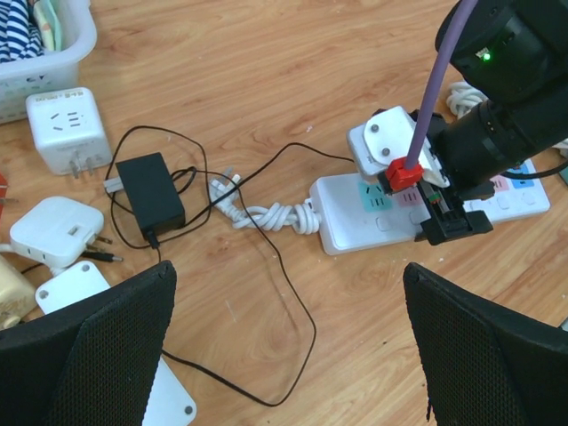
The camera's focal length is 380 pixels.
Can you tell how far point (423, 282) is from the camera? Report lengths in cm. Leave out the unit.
12.3
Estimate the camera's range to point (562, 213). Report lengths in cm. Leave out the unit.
50.7
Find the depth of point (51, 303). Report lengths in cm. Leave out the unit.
30.5
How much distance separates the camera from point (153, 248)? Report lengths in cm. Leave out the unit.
36.7
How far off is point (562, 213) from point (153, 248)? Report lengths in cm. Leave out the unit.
52.0
